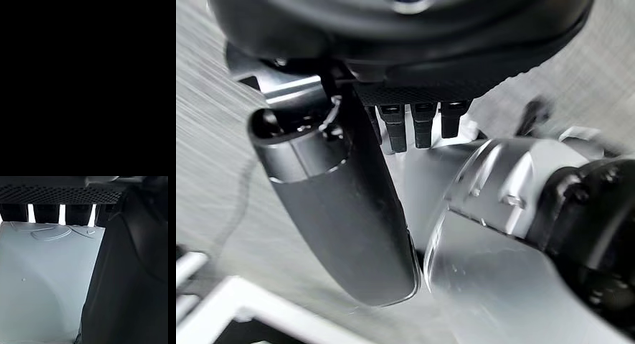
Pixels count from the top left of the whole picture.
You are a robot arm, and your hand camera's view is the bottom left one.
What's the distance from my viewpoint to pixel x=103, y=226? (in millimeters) approx. 122 millimeters
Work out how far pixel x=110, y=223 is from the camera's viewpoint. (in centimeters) approx. 6.9 centimeters
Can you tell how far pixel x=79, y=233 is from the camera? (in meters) approx. 0.117 meters
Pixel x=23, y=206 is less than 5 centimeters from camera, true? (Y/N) N
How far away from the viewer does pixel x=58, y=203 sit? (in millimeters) approx. 92 millimeters
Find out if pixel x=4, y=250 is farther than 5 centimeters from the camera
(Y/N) Y
